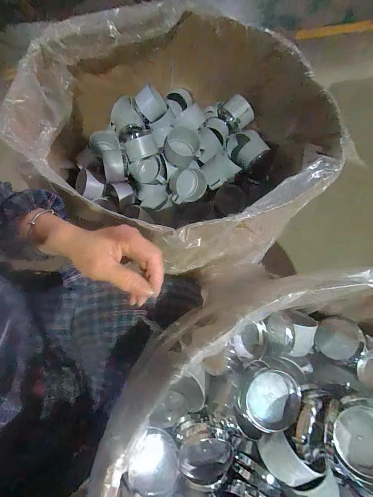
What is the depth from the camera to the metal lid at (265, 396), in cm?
38.0
